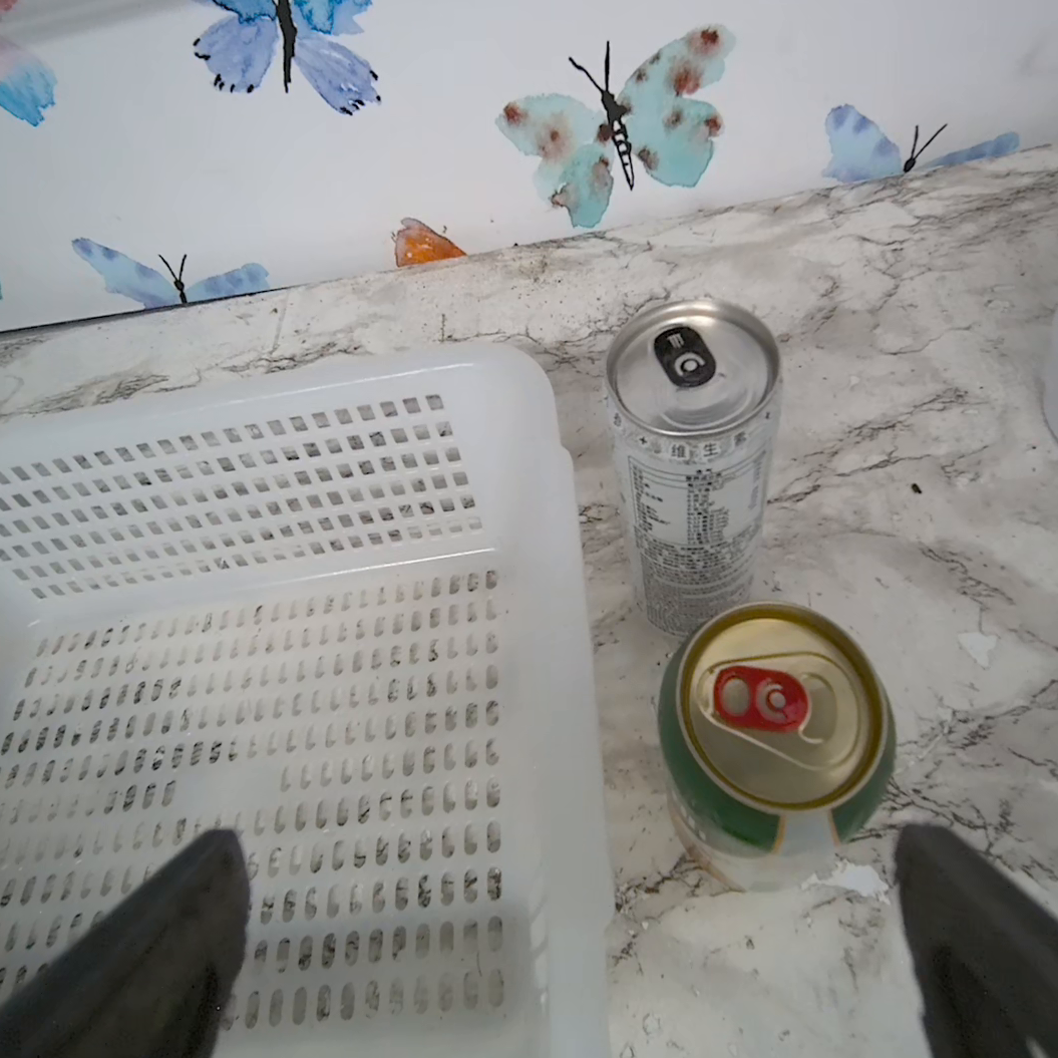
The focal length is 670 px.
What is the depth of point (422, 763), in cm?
29.8
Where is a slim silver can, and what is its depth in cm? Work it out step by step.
Location: (692, 474)
Endpoints: (617, 474), (772, 462)
Span in the image = sqrt((772 - 617)^2 + (474 - 462)^2) = 155 px
Physical span: about 4.9 cm
Distance from the camera = focal length * physical span / span in the image = 670 * 4.9 / 155 = 21.2 cm
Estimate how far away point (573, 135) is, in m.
0.45
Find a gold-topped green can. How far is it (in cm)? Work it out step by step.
Location: (774, 725)
Endpoints: (665, 761), (892, 725)
Span in the image = sqrt((892 - 665)^2 + (761 - 725)^2) = 230 px
Physical span: about 5.9 cm
Distance from the camera = focal length * physical span / span in the image = 670 * 5.9 / 230 = 17.2 cm
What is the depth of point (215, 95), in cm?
43.0
